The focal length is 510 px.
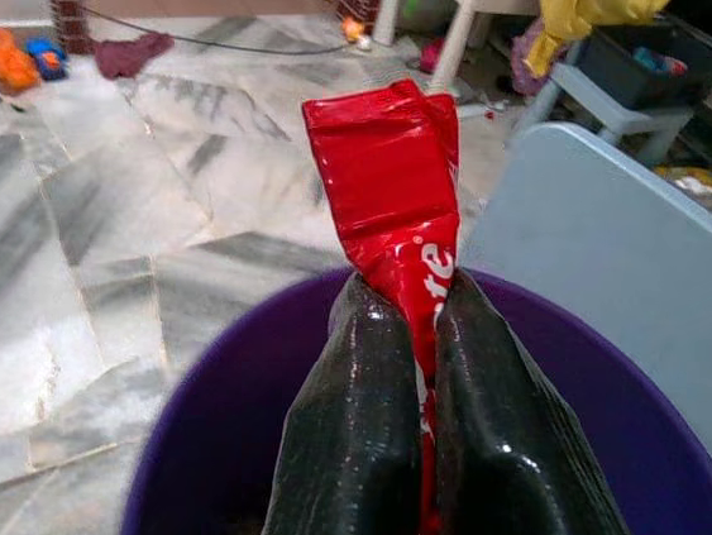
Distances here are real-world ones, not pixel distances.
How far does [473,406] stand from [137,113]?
138.7 cm

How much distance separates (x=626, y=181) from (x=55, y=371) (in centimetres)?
86.5

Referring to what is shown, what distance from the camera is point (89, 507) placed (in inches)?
28.88

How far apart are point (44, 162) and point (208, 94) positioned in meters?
0.450

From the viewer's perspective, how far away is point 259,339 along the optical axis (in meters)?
0.270

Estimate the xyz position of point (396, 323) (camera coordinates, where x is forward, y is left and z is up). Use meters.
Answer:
(0.072, -0.006, -0.008)

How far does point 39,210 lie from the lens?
102.9cm

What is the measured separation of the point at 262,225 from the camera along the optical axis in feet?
3.675

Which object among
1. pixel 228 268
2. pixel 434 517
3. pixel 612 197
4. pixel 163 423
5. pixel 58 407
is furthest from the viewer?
pixel 228 268

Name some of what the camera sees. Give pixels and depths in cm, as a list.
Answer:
- red wrapper [390,186]: 9.0 cm

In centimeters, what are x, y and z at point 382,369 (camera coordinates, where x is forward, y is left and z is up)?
(6.6, -0.3, -1.3)

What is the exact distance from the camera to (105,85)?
131.1cm

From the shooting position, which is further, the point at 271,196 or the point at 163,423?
the point at 271,196

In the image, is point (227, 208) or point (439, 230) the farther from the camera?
point (227, 208)

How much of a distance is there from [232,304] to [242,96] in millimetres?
687

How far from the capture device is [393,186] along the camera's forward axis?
90 millimetres

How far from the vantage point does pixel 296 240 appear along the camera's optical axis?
1.112 metres

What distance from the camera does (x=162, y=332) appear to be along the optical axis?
915 mm
